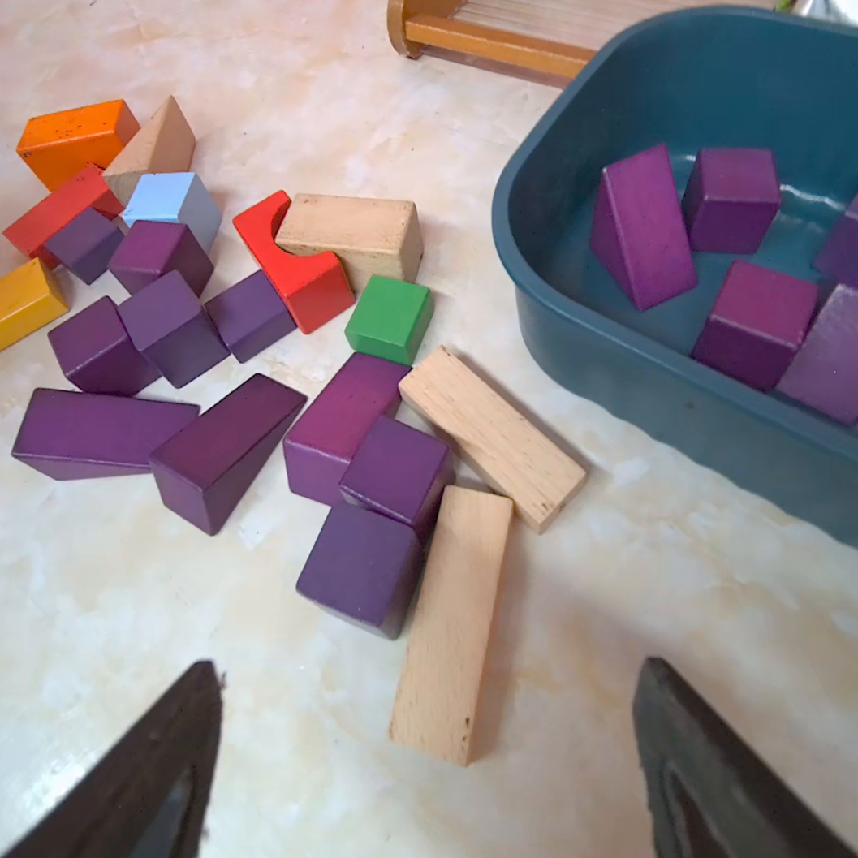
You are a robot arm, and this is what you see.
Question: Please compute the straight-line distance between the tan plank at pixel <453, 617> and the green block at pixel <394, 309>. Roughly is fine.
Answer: 119 millimetres.

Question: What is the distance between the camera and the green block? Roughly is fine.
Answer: 235 millimetres.

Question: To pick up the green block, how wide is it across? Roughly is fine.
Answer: 32 millimetres.

